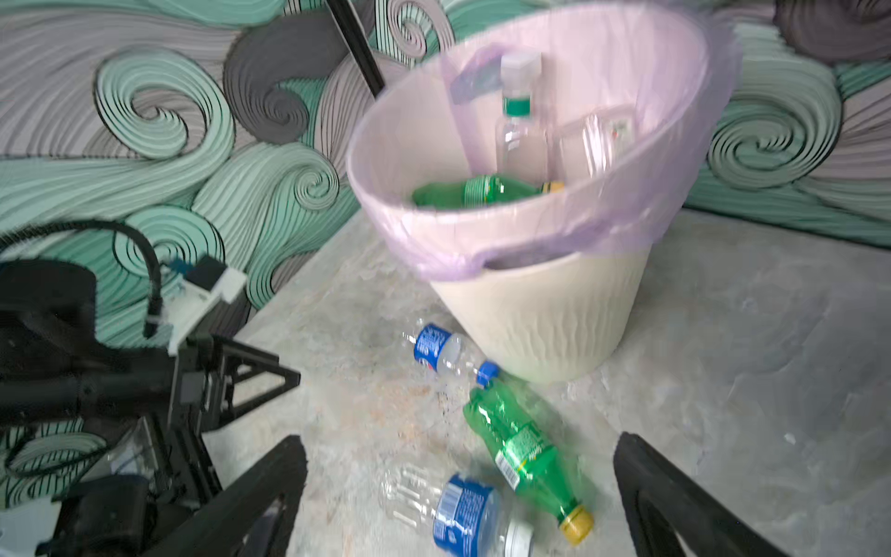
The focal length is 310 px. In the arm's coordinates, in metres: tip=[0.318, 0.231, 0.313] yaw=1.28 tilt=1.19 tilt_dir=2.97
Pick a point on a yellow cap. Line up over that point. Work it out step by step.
Yellow cap: pixel (577, 525)
Where the gripper would land: (543, 525)
Error right in the image ≈ 0.032 m
Error up in the image ≈ -0.004 m
Image right, in the arm's axes = (cos(yaw), sin(yaw)) = (cos(1.28), sin(1.28)) = (0.287, 0.958)
Image up, in the arm's axes = (-sin(yaw), cos(yaw)) = (-0.958, 0.287)
Move = error right · image right + error up · image up = 0.032 · (0.287, 0.958) + (-0.004) · (-0.958, 0.287) = (0.013, 0.030) m
New position = tip + move = (0.318, 0.231) + (0.013, 0.030) = (0.331, 0.261) m
Distance to move = √(0.013² + 0.030²) = 0.033 m
Lined up before moving (within 0.02 m)? 0.033 ≥ 0.02, so no
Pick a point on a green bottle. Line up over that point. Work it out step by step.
Green bottle: pixel (524, 453)
Where the gripper would land: (543, 525)
Error right in the image ≈ -0.004 m
Error up in the image ≈ 0.050 m
Image right, in the arm's axes = (cos(yaw), sin(yaw)) = (cos(1.28), sin(1.28)) = (0.287, 0.958)
Image up, in the arm's axes = (-sin(yaw), cos(yaw)) = (-0.958, 0.287)
Move = error right · image right + error up · image up = -0.004 · (0.287, 0.958) + 0.050 · (-0.958, 0.287) = (-0.049, 0.011) m
New position = tip + move = (0.318, 0.231) + (-0.049, 0.011) = (0.269, 0.242) m
Distance to move = √((-0.049)² + 0.011²) = 0.050 m
Lined up before moving (within 0.02 m)? 0.050 ≥ 0.02, so no
